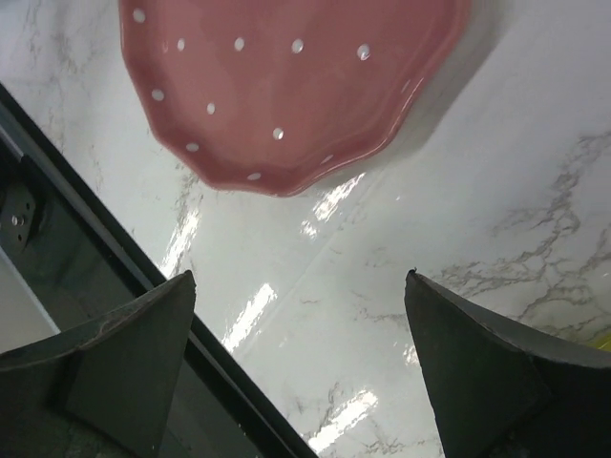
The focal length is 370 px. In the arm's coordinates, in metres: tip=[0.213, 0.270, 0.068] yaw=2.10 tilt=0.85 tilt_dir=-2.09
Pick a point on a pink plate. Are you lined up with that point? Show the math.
Pink plate: at (268, 93)
Going straight down, the gripper lands at: (352, 254)
Error right in the picture: about -0.042 m
Error up in the picture: about 0.085 m
Picture right, in the arm's axes = (cos(yaw), sin(yaw)) = (cos(2.10), sin(2.10)) = (-0.505, 0.863)
Picture up, in the arm's axes = (-sin(yaw), cos(yaw)) = (-0.863, -0.505)
Move = error right * picture right + error up * picture up = -0.042 * (-0.505, 0.863) + 0.085 * (-0.863, -0.505) = (-0.052, -0.079) m
Goal = tip + move = (0.213, 0.270) + (-0.052, -0.079) = (0.161, 0.191) m
Distance to move = sqrt((-0.052)^2 + (-0.079)^2) = 0.095 m
Lined up (within 0.02 m)? 0.095 >= 0.02, so no
